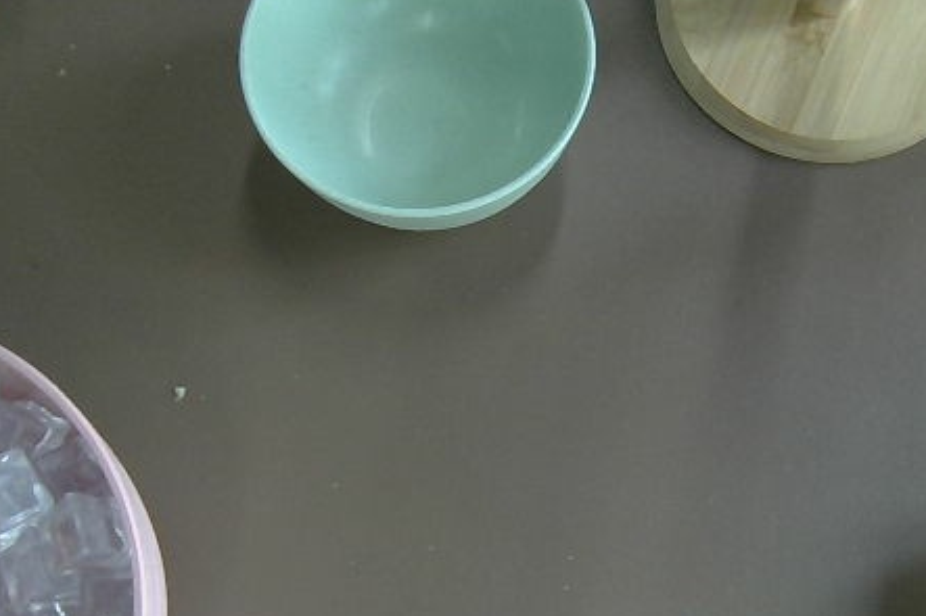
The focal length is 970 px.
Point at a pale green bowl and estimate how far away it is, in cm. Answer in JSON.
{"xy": [417, 74], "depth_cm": 41.2}
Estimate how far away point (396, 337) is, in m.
0.403
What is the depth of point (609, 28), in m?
0.432
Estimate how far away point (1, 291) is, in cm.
40.4
